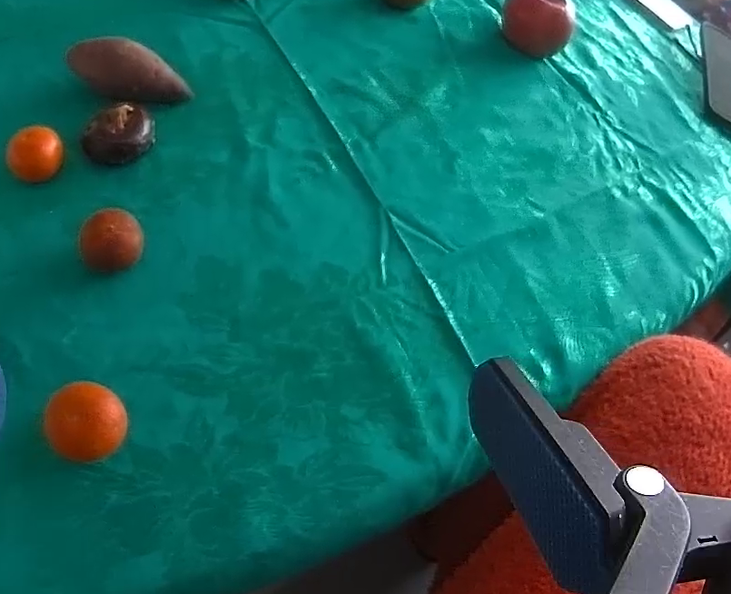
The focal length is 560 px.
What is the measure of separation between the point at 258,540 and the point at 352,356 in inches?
3.87

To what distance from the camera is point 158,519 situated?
0.212m

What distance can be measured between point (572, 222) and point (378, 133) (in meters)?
0.143

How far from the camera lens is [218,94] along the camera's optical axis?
13.64 inches

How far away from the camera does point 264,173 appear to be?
12.54 inches

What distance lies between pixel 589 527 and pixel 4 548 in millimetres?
221

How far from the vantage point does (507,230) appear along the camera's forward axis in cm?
33.7

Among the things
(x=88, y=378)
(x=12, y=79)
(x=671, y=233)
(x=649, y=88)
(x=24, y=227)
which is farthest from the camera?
(x=649, y=88)

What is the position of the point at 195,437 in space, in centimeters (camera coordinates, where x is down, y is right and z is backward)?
(6.3, -7.1, -23.4)

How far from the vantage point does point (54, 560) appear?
19.0cm

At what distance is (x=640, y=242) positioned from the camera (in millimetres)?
360

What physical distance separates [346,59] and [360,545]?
1.076ft

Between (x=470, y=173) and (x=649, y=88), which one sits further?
(x=649, y=88)

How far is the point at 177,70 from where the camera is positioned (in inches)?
13.80

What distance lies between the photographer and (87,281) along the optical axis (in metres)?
0.257

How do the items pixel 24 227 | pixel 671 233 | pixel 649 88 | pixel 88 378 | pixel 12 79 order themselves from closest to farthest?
pixel 88 378 → pixel 24 227 → pixel 12 79 → pixel 671 233 → pixel 649 88

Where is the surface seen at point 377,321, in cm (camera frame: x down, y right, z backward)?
(1.2, 0.6, -28.5)

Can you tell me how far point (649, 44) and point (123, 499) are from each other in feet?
2.139

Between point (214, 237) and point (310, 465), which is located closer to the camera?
point (310, 465)

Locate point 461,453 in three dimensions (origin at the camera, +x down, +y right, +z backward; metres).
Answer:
(0.075, 0.048, -0.260)

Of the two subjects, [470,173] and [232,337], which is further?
[470,173]

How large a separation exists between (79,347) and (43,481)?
6.8 cm

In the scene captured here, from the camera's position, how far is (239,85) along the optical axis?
13.94 inches
